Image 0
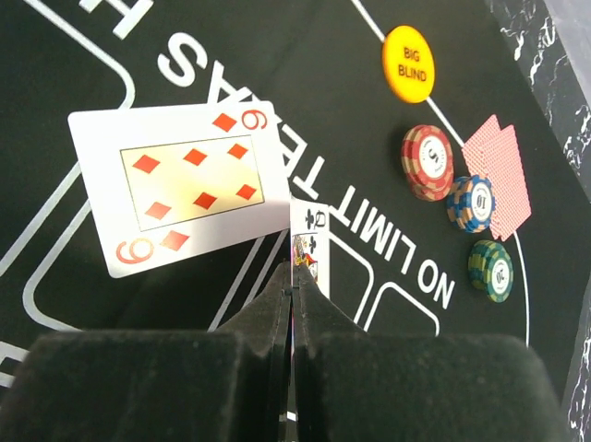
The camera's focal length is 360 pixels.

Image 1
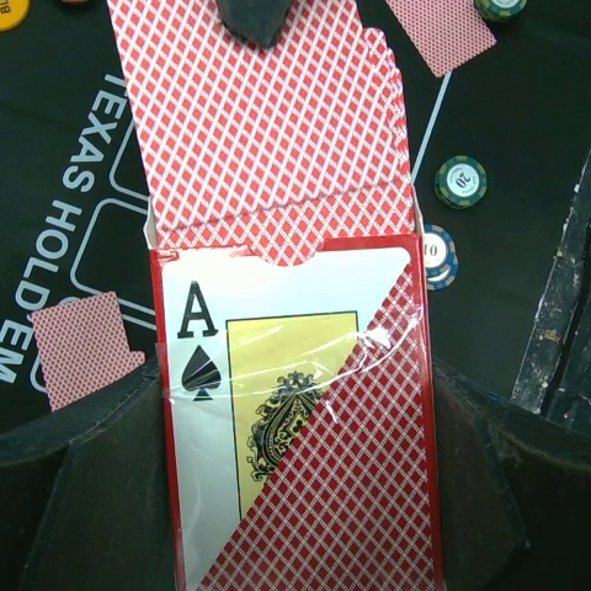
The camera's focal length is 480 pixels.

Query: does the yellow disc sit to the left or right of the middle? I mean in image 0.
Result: right
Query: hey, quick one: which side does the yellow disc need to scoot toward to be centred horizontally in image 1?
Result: right
